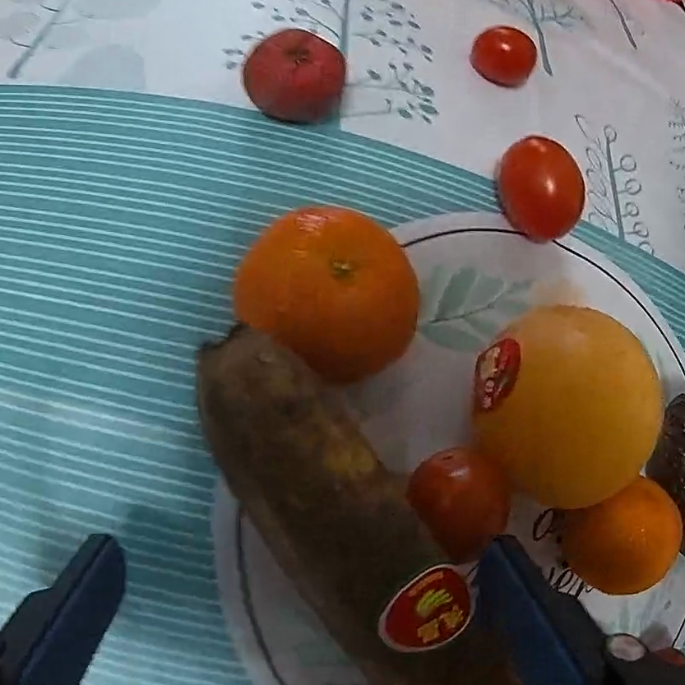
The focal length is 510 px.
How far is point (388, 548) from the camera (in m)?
0.101
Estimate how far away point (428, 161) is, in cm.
15.9
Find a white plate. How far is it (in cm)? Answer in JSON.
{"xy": [479, 274], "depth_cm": 15.5}
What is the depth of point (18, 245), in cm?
13.4
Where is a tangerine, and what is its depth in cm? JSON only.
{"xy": [323, 281], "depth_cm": 10.9}
